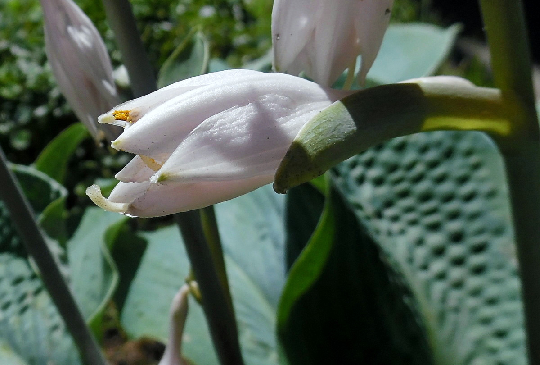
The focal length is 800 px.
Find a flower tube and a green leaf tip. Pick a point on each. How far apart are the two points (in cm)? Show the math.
Flower tube: at (207, 139), depth ≈ 11.7 cm
Green leaf tip: at (388, 122), depth ≈ 12.4 cm
Gap across the image ≈ 2.8 cm
Depth gap = 12.4 - 11.7 = 0.7 cm
Straight-line distance = sqrt(gap across the image^2 + depth gap^2) = sqrt(2.8^2 + 0.7^2) = 2.9 cm
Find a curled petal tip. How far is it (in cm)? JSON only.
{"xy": [104, 201], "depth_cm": 12.3}
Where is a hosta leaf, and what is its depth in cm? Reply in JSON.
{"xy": [411, 52], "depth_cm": 36.2}
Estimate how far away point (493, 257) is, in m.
0.242
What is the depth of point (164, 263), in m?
0.298
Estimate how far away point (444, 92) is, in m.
0.133
